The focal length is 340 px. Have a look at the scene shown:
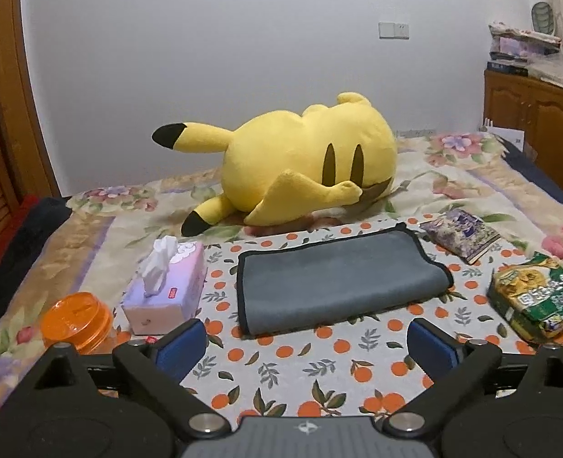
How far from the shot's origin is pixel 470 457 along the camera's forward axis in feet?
0.137

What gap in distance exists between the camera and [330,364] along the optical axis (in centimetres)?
37.1

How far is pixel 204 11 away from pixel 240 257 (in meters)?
1.443

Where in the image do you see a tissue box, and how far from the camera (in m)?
(167, 288), 0.441 m

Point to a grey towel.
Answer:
(333, 279)

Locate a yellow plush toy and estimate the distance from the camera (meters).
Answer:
[306,161], 0.682 meters

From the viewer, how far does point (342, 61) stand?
5.197ft

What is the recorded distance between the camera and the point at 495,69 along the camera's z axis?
1.521 meters

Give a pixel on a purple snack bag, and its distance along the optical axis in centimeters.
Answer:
(461, 236), 52.0 centimeters

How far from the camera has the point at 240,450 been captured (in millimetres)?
51

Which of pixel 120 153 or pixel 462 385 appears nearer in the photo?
pixel 462 385

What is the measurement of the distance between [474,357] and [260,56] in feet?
5.661

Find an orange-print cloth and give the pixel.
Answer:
(306, 366)

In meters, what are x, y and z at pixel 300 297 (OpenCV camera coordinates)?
(0.026, 0.094, 0.460)

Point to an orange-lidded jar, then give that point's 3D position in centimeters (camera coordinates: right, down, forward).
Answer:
[76,320], at (-20.2, 8.6, 27.9)

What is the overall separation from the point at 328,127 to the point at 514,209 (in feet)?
1.548

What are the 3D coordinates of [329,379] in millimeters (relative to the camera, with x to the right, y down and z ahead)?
(52, 170, 354)

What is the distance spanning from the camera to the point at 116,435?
0.165ft

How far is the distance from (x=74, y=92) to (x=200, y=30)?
765 mm

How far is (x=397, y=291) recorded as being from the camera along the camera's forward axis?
1.440 ft

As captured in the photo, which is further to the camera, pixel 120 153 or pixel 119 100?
pixel 120 153

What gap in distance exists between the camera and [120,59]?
1.452m

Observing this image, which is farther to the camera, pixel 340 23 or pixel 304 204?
pixel 340 23
